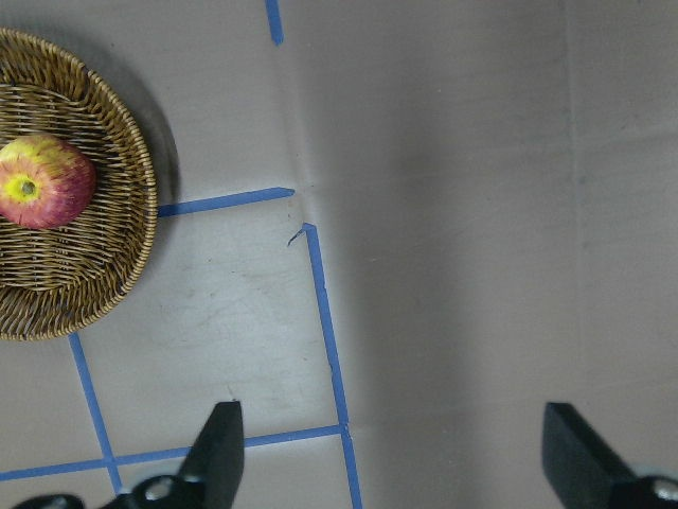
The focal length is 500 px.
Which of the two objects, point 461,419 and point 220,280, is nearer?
point 220,280

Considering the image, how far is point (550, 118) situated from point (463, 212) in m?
0.105

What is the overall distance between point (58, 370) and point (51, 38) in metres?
0.292

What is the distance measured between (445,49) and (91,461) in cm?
50.6

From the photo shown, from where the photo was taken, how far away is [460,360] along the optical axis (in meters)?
0.467

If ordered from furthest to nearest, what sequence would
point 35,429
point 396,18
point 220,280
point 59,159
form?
point 35,429
point 220,280
point 396,18
point 59,159

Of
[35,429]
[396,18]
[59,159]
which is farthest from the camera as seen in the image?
[35,429]

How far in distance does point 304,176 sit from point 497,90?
0.575ft

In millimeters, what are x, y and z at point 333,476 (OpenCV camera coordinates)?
(-15, 223, 495)

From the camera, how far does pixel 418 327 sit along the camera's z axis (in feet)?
1.503

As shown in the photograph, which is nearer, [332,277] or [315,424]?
[332,277]

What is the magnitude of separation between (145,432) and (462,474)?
0.316 meters

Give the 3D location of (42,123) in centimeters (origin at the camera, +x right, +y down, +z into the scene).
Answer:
(-25.1, -10.8, 40.5)

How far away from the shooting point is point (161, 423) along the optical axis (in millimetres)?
478

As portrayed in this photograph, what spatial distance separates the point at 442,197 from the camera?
0.430m

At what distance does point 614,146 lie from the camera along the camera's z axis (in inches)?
16.56

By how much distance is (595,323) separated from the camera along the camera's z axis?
0.460m

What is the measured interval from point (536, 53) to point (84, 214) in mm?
402

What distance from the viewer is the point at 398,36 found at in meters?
0.397

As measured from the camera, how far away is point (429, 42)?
398 millimetres

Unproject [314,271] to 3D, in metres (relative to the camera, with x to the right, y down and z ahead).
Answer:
(-0.031, 0.016, 0.444)

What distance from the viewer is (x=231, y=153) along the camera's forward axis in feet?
1.369

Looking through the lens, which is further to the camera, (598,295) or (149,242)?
(598,295)
